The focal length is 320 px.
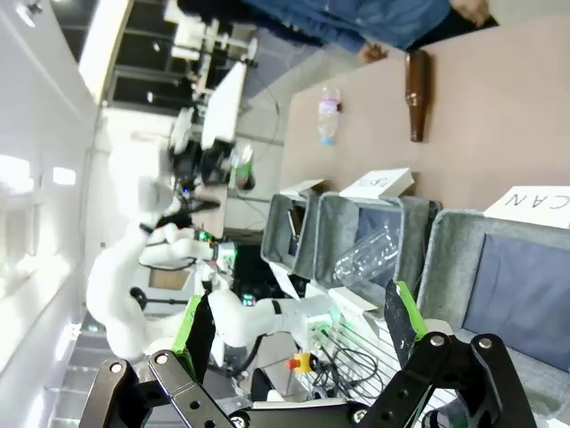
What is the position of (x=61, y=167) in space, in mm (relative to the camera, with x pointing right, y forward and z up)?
(-2945, 3504, 689)

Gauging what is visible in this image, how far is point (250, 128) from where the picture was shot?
3.533m

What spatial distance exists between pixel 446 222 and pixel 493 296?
0.144 meters

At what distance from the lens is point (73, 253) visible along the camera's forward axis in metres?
4.382

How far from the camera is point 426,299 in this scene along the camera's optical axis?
0.458 meters

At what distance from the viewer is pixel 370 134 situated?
0.757 metres

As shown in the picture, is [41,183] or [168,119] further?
[168,119]

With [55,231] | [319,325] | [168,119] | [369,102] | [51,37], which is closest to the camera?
[369,102]

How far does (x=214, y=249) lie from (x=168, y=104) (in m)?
4.538

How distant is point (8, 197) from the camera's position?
2035 millimetres

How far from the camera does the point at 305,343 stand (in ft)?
3.507

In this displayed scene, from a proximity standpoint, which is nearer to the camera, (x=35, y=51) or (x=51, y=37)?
(x=35, y=51)

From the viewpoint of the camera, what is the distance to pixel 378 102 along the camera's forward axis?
0.732 m

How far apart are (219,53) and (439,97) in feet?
15.906

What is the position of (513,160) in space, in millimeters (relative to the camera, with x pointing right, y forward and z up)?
(358, 414, 94)

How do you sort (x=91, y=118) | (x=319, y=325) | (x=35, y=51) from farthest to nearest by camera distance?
(x=91, y=118), (x=35, y=51), (x=319, y=325)

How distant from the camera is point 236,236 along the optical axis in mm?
2348

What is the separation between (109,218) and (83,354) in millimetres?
2616

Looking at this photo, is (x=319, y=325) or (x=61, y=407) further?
(x=61, y=407)

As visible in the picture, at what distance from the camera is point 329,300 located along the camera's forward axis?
1061 millimetres

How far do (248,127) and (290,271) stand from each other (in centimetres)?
296.5

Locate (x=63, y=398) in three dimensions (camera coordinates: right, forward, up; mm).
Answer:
(-2519, 2650, -2024)

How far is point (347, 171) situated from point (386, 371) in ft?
1.829
